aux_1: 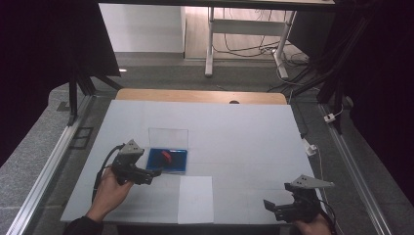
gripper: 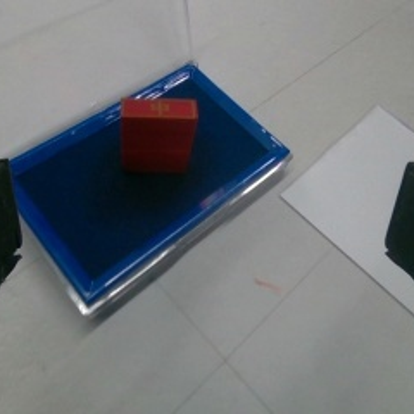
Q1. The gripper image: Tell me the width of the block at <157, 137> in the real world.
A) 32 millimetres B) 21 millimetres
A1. A)

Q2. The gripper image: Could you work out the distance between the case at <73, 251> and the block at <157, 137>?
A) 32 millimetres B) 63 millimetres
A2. B)

